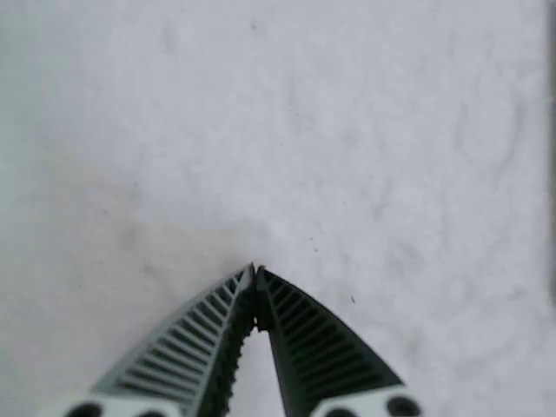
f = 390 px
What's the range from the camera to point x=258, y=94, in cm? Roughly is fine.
13 cm.
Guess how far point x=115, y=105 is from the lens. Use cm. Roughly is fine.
Roughly 13 cm.
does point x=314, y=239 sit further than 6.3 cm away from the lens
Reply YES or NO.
YES
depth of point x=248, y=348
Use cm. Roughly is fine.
Close to 13 cm.
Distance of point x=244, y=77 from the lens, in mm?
Close to 132 mm.
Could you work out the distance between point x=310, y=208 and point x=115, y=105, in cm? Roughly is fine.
It comes to 7 cm.
